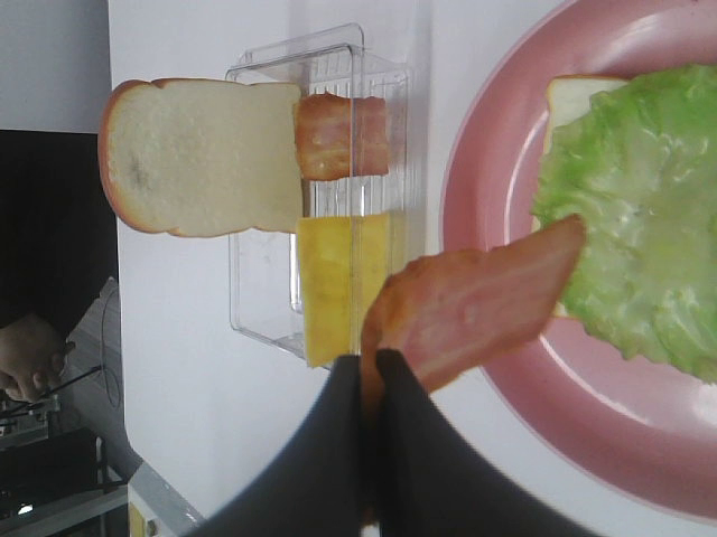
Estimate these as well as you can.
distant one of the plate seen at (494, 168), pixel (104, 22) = pixel (104, 22)
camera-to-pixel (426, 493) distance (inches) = 2.7
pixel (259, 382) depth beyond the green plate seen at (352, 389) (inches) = No green plate in this image.
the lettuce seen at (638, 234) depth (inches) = 8.5
